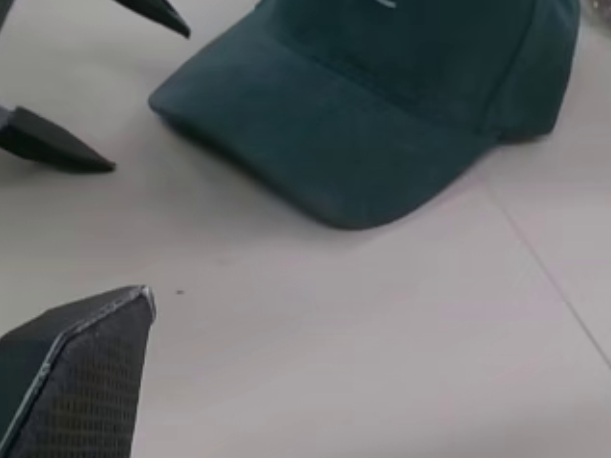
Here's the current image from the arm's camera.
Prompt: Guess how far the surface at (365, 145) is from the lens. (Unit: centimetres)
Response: 38.9 cm

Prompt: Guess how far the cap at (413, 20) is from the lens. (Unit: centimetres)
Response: 39.5 cm

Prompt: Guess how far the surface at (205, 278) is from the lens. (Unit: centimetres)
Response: 33.8 cm

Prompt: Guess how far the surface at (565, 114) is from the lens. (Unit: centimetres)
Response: 50.1 cm

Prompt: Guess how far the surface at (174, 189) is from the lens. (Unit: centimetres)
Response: 37.5 cm

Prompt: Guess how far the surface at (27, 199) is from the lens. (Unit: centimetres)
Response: 35.0 cm

